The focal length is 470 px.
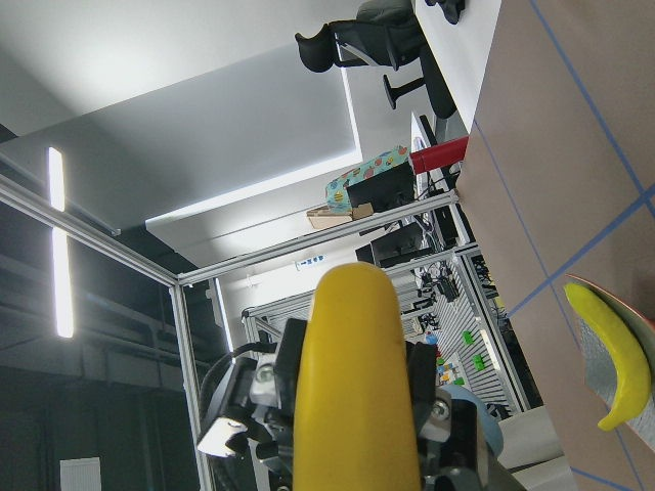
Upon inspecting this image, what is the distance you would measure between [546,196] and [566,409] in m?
0.545

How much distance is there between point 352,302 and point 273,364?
62 millimetres

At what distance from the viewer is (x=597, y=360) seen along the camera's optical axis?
70.2 centimetres

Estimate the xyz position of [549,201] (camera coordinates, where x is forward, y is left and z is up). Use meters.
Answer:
(0.828, -0.388, 0.075)

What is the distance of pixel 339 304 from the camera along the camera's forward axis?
190 mm

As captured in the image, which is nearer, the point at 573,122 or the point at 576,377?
the point at 573,122

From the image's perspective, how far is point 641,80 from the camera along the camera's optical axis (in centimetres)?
50.7

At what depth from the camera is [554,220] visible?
829 mm

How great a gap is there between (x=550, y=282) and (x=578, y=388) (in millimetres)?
228

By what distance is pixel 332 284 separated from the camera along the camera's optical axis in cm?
19.7

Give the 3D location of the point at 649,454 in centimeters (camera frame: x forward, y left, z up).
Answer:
(74.7, -51.2, -33.6)

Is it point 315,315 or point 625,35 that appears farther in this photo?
point 625,35

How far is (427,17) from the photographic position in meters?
1.558

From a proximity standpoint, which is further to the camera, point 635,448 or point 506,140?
point 506,140

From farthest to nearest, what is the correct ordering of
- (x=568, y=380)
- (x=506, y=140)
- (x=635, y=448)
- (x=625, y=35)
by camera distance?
(x=568, y=380) > (x=506, y=140) > (x=635, y=448) > (x=625, y=35)

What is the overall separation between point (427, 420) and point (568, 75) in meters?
0.616

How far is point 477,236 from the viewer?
1367 mm

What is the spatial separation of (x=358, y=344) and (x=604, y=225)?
625 millimetres

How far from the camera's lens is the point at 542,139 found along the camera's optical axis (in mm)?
777

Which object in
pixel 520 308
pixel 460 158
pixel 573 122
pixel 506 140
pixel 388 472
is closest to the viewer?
pixel 388 472

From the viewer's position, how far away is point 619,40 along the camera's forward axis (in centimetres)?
52.0

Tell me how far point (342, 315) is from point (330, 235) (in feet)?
4.195

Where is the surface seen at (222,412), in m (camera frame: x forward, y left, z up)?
(0.250, 0.056, -0.090)
